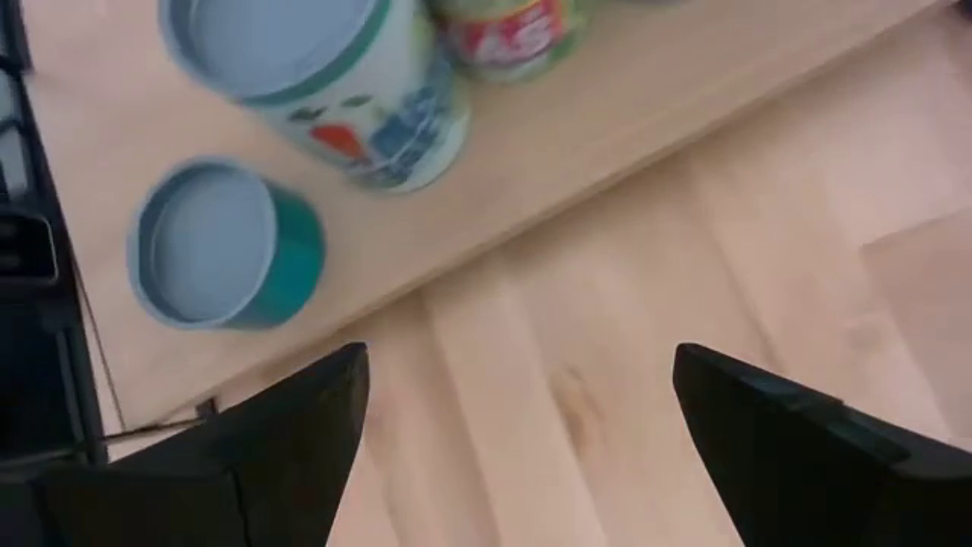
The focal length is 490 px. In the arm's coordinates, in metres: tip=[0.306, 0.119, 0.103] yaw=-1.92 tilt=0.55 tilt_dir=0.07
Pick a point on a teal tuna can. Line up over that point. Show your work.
Teal tuna can: pixel (228, 249)
Going straight down, the gripper lands at: (568, 351)
Offset right in the image ≈ -0.115 m
Offset up in the image ≈ 0.037 m
Image right, in the arm's axes = (cos(yaw), sin(yaw)) = (cos(-1.92), sin(-1.92)) = (-0.342, -0.940)
Image up, in the arm's axes = (-sin(yaw), cos(yaw)) = (0.940, -0.342)
Move = offset right × image right + offset up × image up = -0.115 × (-0.342, -0.940) + 0.037 × (0.940, -0.342) = (0.074, 0.095) m
New position = tip + move = (0.306, 0.119) + (0.074, 0.095) = (0.380, 0.214) m
Length of the move = √(0.074² + 0.095²) = 0.120 m
Lined up before the move (within 0.02 m)? 0.120 ≥ 0.02, so no
